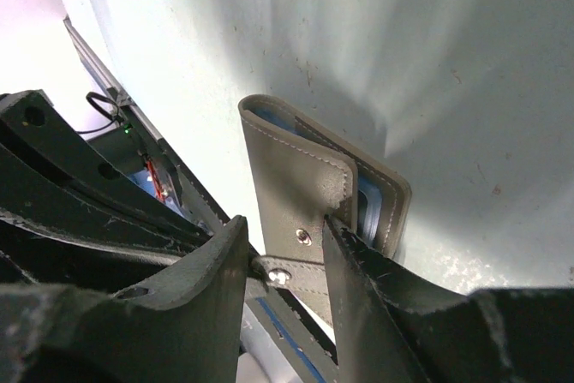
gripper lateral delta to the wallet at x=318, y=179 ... Right: 1.2 centimetres.
